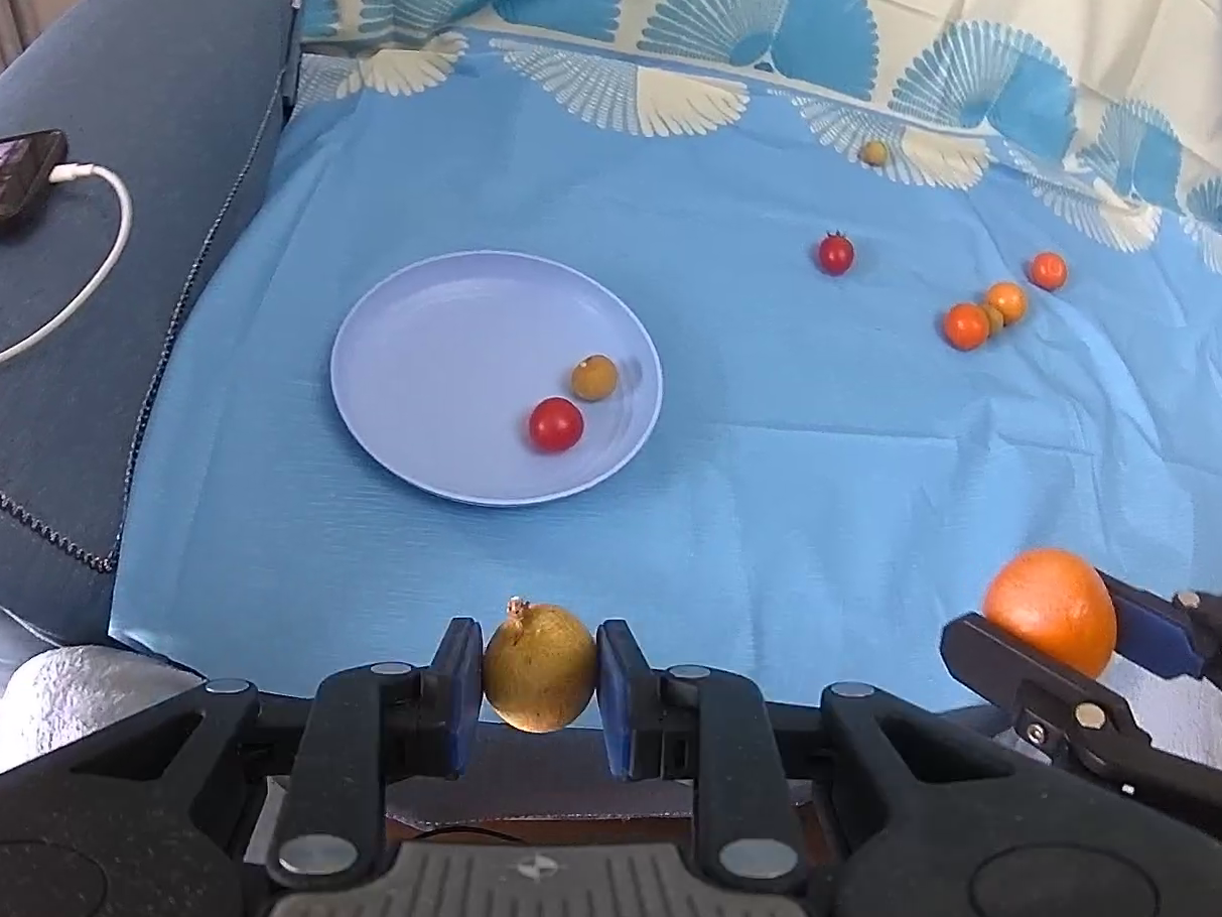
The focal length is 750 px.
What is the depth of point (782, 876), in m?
0.06
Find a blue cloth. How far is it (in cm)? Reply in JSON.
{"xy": [829, 489], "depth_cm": 42.7}
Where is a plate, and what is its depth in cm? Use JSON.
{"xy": [449, 353], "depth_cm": 44.2}
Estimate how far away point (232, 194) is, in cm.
47.1
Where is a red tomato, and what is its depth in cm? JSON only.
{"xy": [555, 421], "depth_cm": 40.4}
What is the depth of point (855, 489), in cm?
42.8
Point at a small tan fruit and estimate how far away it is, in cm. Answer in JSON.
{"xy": [539, 671], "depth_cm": 12.8}
